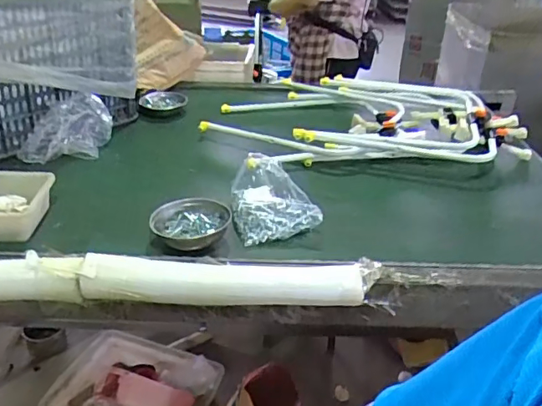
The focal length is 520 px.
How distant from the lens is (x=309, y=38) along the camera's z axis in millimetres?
2505

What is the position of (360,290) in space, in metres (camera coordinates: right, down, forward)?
(0.157, 0.154, 0.910)

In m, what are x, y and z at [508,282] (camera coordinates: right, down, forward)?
(0.433, 0.145, 0.941)

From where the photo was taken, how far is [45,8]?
114.1cm

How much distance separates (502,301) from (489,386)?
2.474ft

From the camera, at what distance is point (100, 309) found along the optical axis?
3.091 feet

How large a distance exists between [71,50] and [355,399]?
1450 mm

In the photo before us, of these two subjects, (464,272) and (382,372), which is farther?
(382,372)

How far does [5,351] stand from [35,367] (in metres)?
0.154

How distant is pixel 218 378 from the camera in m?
1.707

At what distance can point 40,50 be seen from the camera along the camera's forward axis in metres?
1.232

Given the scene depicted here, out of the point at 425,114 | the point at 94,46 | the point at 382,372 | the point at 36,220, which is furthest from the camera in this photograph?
the point at 382,372

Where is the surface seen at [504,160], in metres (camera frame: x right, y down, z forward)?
(0.631, -0.114, 1.396)

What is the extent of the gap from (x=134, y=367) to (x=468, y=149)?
1315mm

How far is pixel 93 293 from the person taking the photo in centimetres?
90.8

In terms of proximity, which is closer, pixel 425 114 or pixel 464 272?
pixel 464 272

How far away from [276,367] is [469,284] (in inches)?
30.17

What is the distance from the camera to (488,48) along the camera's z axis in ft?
8.372

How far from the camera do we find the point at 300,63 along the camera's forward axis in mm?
2609

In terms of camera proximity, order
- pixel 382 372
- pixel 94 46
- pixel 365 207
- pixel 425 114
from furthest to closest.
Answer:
1. pixel 382 372
2. pixel 425 114
3. pixel 94 46
4. pixel 365 207

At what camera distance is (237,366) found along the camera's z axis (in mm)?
2015

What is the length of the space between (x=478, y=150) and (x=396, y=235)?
43.2 centimetres

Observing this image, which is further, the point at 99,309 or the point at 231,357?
the point at 231,357
